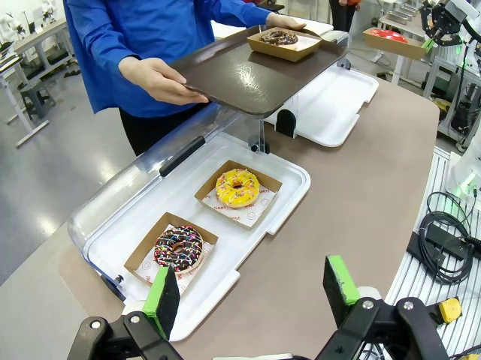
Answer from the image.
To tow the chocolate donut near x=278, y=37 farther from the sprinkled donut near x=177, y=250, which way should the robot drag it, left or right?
Right.
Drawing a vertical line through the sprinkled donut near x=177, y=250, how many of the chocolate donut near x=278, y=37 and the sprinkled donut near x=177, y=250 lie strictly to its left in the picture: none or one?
None.
